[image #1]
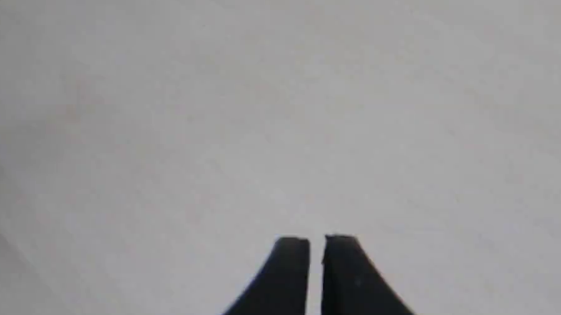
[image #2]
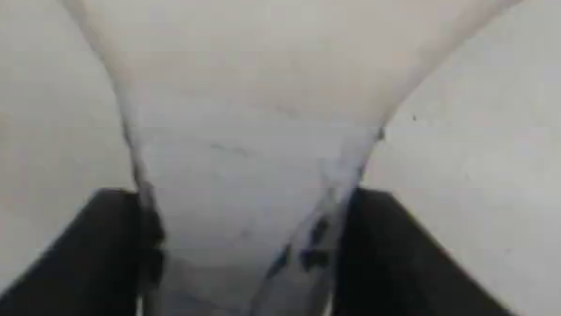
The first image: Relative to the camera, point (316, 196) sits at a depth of 419mm.
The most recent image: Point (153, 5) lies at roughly 98mm from the camera.
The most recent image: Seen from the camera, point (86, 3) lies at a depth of 98mm.
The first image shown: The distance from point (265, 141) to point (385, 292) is 367mm.
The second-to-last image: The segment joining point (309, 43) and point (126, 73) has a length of 170mm.
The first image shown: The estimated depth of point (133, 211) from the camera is 426mm.
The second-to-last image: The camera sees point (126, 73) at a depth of 516mm.
